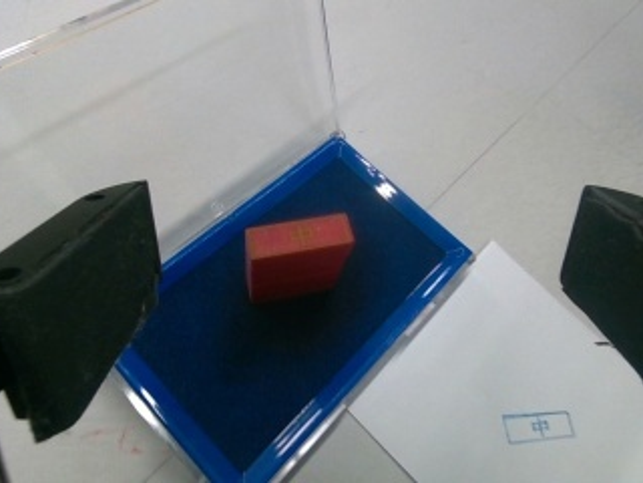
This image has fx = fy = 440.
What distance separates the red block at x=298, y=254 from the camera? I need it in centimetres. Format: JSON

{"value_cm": 13.4}

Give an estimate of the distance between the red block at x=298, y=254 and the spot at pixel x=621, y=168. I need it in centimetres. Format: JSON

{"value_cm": 21.7}

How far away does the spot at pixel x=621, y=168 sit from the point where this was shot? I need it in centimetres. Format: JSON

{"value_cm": 24.6}

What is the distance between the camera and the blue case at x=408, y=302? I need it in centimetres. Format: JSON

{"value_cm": 17.4}

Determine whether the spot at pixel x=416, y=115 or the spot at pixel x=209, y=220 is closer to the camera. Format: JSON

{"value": "spot at pixel x=209, y=220"}

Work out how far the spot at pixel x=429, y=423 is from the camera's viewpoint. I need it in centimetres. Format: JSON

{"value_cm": 16.7}

